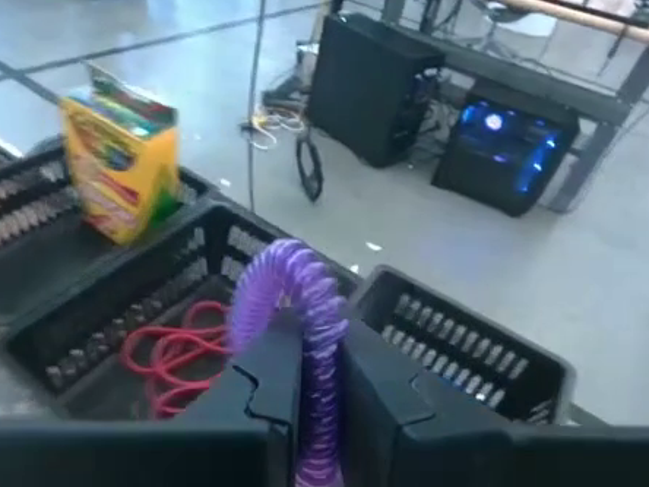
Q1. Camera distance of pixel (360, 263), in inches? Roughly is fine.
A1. The camera is 74 inches from pixel (360, 263).

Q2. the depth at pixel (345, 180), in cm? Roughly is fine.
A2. I'd say 232 centimeters.

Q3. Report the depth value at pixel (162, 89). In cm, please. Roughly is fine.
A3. It's roughly 268 centimeters from the lens.

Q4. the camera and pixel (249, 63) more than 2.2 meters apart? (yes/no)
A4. Yes

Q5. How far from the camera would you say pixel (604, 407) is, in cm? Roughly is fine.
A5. It's roughly 162 centimeters from the lens.

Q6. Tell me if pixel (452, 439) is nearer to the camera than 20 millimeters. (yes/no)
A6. No

